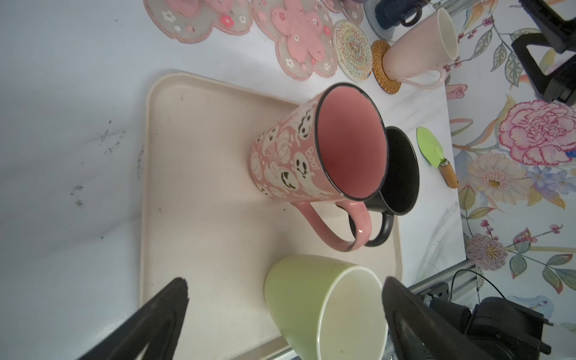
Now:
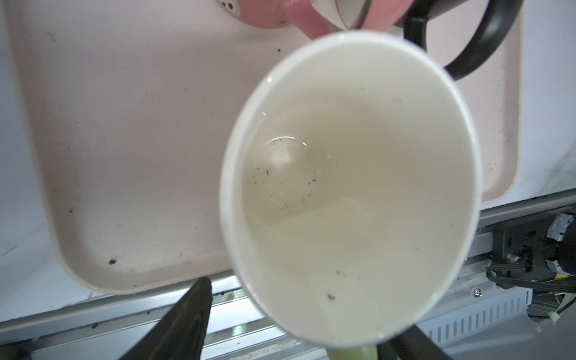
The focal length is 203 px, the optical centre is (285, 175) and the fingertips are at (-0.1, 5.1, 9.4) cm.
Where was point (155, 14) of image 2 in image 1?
[222, 193]
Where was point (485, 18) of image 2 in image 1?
[383, 222]
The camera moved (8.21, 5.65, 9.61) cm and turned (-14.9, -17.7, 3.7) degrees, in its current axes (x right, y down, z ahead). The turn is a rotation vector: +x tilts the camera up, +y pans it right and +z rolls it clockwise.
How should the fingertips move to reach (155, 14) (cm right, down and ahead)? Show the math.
Same point in image 1: (222, 193)
Lens distortion: small
With the camera's turn undone = (222, 193) rotated by (14.9, 17.7, -3.7) degrees = (286, 142)
Disparity in x = 286 − 155 = 131 px
Pixels from centre = 286 − 285 = 1 px
Depth = (focal length × move right − pixels from centre × move ahead) / disparity = (203 × 8.21 − 1 × 9.61) / 131 = (1666.63 − 9.61) / 131 = 1657.02 / 131 = 12.6 cm
Right of the camera ≈ -8.0 cm
Down from the camera ≈ -9.3 cm
From the fingertips = (right, down, depth) − fingertips = (-8.0, -9.3, 12.6) − (-0.1, 5.1, 9.4) = (-7.9, -14.4, 3.2) cm
Would the fingertips close on that exact spot? no
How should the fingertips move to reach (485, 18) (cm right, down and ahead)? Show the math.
Same point in image 1: (383, 222)
Lens distortion: small, but non-square pixels can throw off triangulation
Depth ≈ 8.8 cm
Right of the camera ≈ 8.8 cm
Down from the camera ≈ -6.4 cm
From the fingertips = (right, down, depth) − fingertips = (8.8, -6.4, 8.8) − (-0.1, 5.1, 9.4) = (8.9, -11.5, -0.6) cm
Would the fingertips close on that exact spot? no
